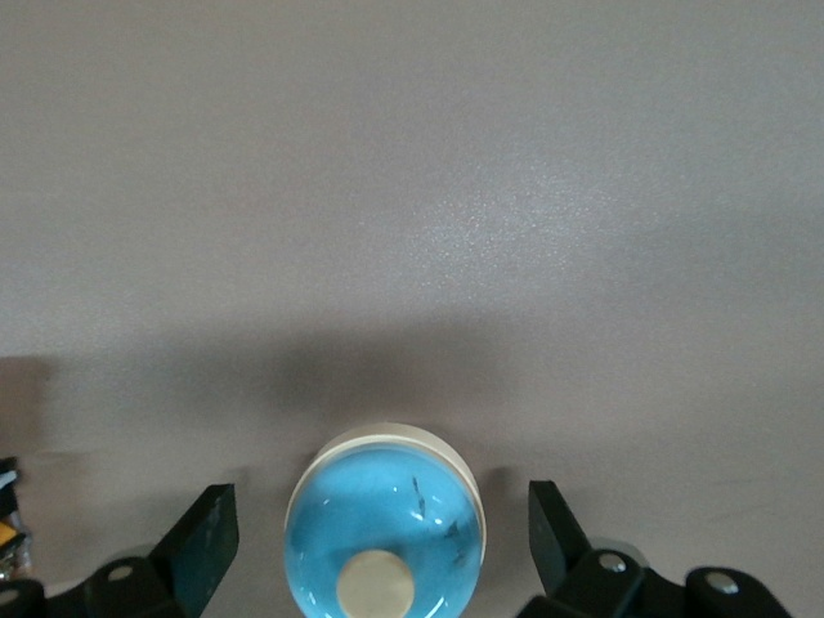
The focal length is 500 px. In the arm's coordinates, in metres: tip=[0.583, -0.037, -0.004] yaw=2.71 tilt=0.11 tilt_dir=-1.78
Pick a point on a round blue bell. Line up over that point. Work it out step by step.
Round blue bell: pixel (386, 529)
Spot straight below the gripper: (381, 492)
Gap right in the image ≈ 0.005 m
Gap up in the image ≈ 0.002 m
Image right, in the arm's axes = (cos(yaw), sin(yaw)) = (cos(2.71), sin(2.71)) = (-0.908, 0.418)
Image up, in the arm's axes = (-sin(yaw), cos(yaw)) = (-0.418, -0.908)
Move = gap right * image right + gap up * image up = 0.005 * (-0.908, 0.418) + 0.002 * (-0.418, -0.908) = (-0.005, 0.000) m
Target = tip + move = (0.583, -0.037) + (-0.005, 0.000) = (0.578, -0.037) m
Distance to move = sqrt((-0.005)^2 + 0.000^2) = 0.005 m
Already lined up (within 0.02 m)? 0.005 < 0.02, so yes
